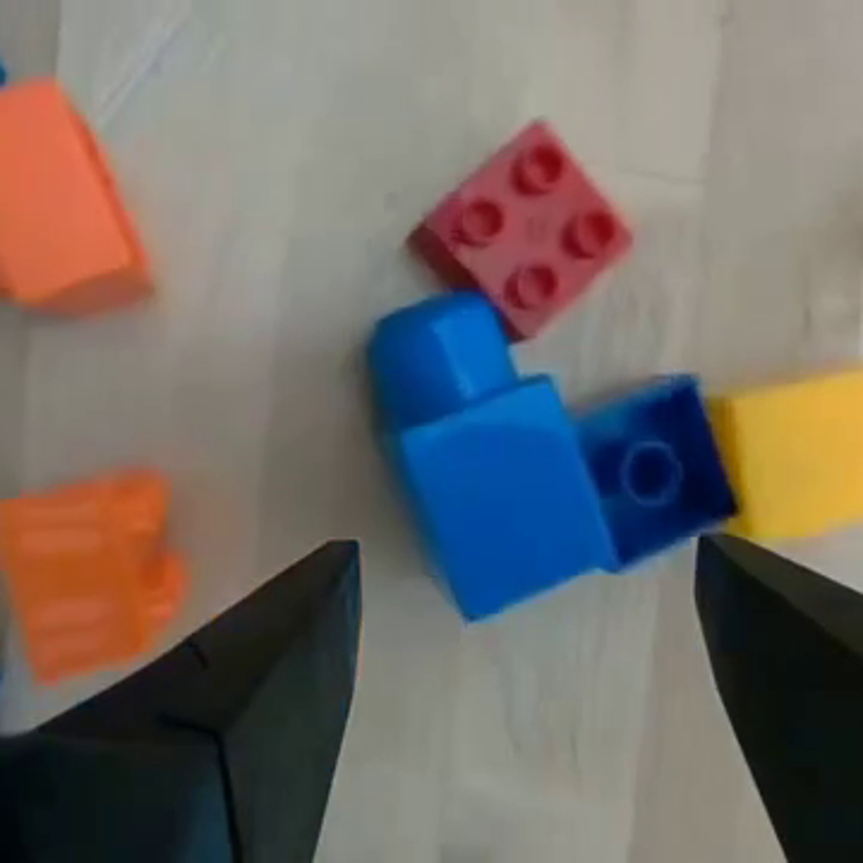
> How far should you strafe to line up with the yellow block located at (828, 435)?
Right: 67mm.
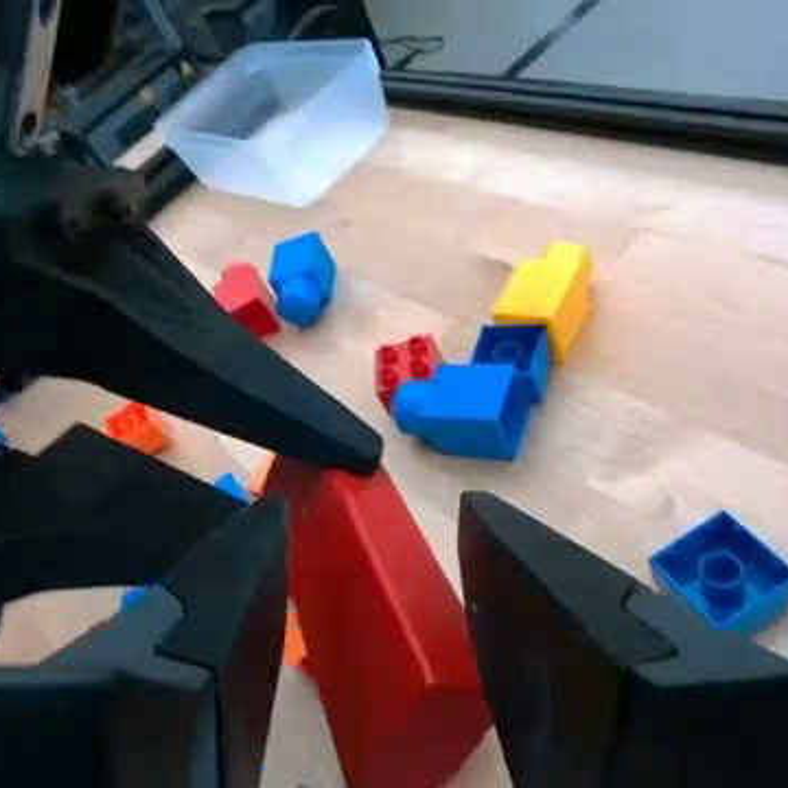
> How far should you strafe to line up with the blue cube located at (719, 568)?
Right: 129mm.
